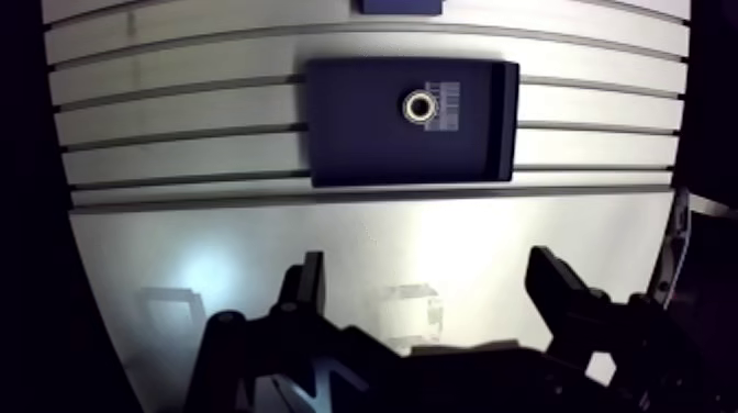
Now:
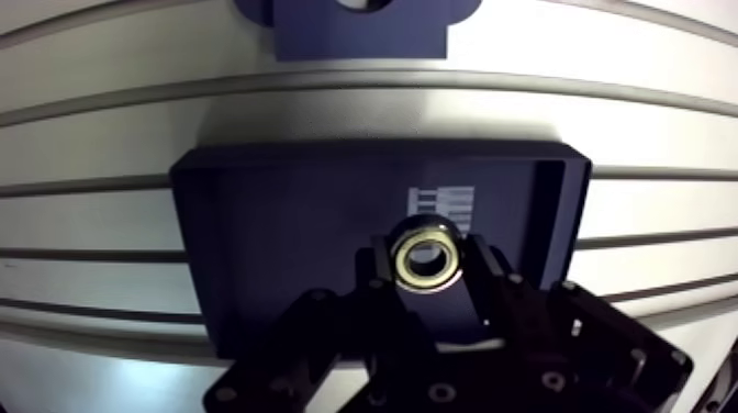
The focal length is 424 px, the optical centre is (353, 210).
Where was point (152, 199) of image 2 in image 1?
[278, 91]
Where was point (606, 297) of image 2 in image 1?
[553, 168]
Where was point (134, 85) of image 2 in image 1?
[274, 24]
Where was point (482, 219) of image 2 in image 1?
[465, 101]
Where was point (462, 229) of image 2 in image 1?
[454, 106]
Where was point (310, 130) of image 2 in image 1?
[372, 51]
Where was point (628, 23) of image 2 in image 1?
out of view
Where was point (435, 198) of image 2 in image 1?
[439, 88]
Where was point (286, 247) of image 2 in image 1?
[356, 118]
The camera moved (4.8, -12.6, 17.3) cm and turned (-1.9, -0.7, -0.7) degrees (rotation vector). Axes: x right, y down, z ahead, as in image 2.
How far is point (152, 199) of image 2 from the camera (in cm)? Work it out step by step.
Same point in image 1: (278, 91)
Lens distortion: too large to triangulate
Estimated depth ≈ 22.7 cm
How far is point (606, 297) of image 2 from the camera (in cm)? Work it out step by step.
Same point in image 1: (553, 168)
Lens distortion: too large to triangulate
Estimated depth ≈ 27.1 cm
